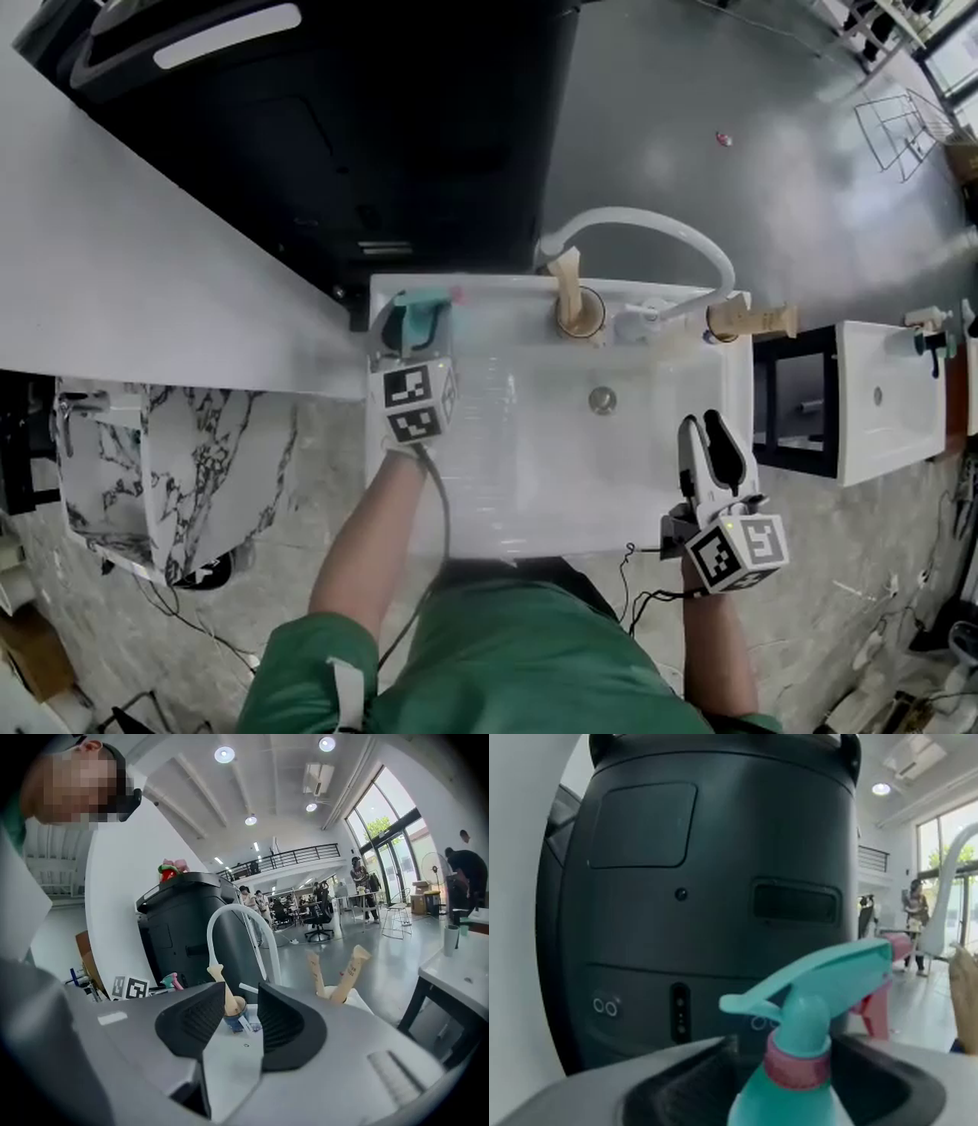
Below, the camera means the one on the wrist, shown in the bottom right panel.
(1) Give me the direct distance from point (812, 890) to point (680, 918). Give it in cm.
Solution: about 17.3 centimeters
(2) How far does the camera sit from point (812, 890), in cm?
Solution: about 24.1 centimeters
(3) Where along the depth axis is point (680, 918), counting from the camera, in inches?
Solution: about 9.6 inches
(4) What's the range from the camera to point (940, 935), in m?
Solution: about 0.131 meters
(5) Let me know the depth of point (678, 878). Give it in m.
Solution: about 0.243 meters
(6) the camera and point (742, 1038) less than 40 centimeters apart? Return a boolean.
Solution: true
